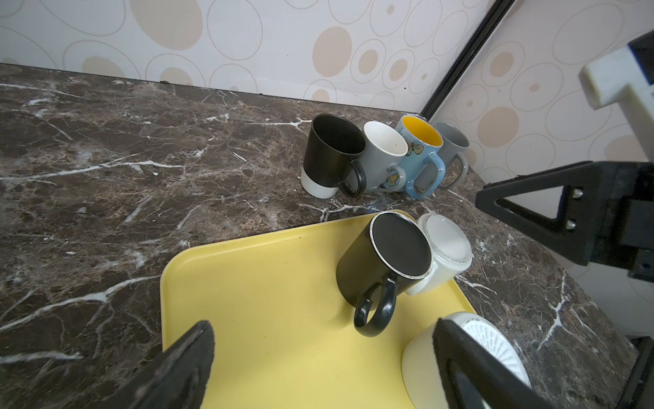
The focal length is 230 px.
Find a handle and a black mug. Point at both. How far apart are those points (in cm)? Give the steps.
Handle: at (371, 328), depth ≈ 22.2 cm
Black mug: at (385, 261), depth ≈ 22.7 cm
Offset across the image ≈ 6.1 cm
Depth offset = 22.7 − 22.2 = 0.5 cm
Total distance = √(offset across the image² + depth offset²) = √(6.1² + 0.5²) = 6.1 cm
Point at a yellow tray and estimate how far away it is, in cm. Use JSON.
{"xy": [294, 358], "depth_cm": 23.8}
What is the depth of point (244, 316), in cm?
24.5
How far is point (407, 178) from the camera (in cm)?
43.6
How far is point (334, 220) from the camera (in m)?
0.350
